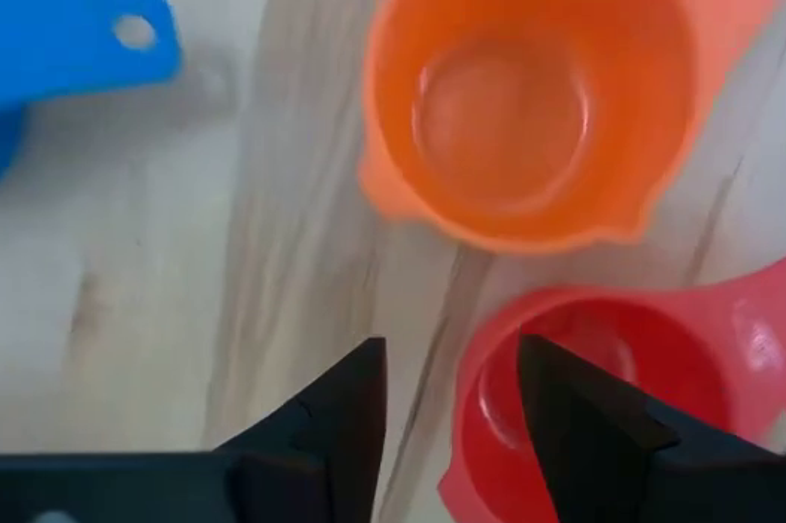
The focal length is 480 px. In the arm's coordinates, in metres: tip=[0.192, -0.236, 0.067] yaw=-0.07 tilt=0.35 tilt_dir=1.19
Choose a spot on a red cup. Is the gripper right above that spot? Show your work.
Red cup: at (683, 359)
Spot straight below the gripper: (410, 316)
Error right in the image ≈ 0.086 m
Error up in the image ≈ -0.011 m
Image right, in the arm's axes = (cos(yaw), sin(yaw)) = (cos(-0.07), sin(-0.07)) = (0.998, -0.070)
Image up, in the arm's axes = (-sin(yaw), cos(yaw)) = (0.070, 0.998)
Move = error right × image right + error up × image up = 0.086 × (0.998, -0.070) + (-0.011) × (0.070, 0.998) = (0.085, -0.017) m
Target = tip + move = (0.192, -0.236) + (0.085, -0.017) = (0.277, -0.253) m
Distance to move = √(0.085² + (-0.017)²) = 0.087 m
Lined up (within 0.02 m)? 0.087 ≥ 0.02, so no
